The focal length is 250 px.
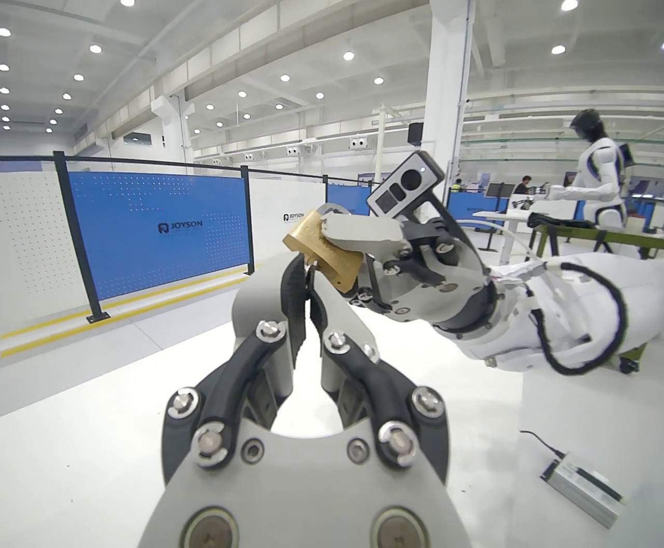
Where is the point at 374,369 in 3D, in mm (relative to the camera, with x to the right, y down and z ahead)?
(19, 29, 78)

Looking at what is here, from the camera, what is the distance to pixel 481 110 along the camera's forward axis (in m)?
4.500

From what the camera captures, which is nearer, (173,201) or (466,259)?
(466,259)

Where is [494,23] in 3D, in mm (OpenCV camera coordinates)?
(2699, -3812, 3303)

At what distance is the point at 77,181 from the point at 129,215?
365mm

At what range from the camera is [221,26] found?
138.19 inches

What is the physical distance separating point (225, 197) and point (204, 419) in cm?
260.9

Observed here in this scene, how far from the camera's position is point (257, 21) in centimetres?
363.6

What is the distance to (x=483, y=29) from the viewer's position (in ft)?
11.458

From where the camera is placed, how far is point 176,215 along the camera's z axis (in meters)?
2.061

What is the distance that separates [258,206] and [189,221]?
84.0cm

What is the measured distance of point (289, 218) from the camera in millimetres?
3221

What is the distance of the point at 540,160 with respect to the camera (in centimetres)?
405.9

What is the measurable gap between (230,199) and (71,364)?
1.778 m

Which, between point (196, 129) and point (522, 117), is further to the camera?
point (196, 129)

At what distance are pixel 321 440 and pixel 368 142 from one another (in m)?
6.331

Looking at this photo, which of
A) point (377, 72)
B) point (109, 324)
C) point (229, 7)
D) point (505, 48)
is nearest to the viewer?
point (109, 324)

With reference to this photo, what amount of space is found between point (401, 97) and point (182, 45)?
410.1cm

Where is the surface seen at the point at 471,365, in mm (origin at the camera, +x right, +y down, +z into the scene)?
(313, 175, 483)

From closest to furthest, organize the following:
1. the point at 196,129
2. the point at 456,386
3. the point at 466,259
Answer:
the point at 466,259, the point at 456,386, the point at 196,129

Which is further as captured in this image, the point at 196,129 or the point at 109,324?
the point at 196,129

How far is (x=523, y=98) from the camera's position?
4.243m

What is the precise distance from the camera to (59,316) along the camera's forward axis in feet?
5.190
